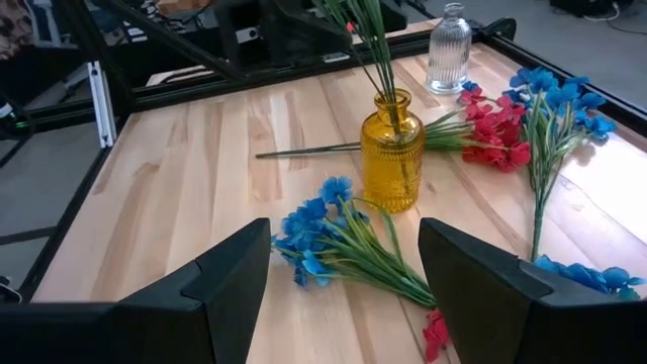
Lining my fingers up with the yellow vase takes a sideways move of 0.055 m right.
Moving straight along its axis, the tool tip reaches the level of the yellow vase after 0.207 m.
